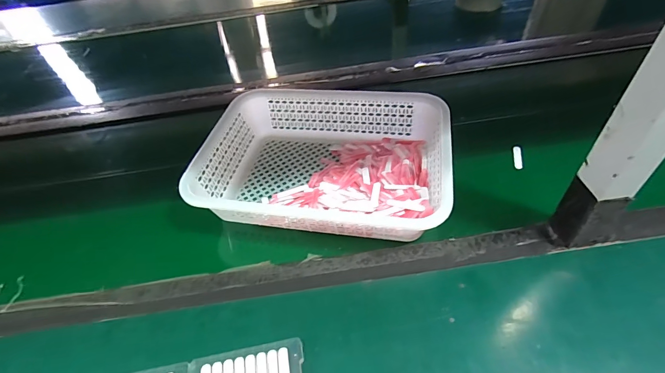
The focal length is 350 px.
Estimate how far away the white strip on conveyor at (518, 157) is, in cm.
55.9
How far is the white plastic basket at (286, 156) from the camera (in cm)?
53.6
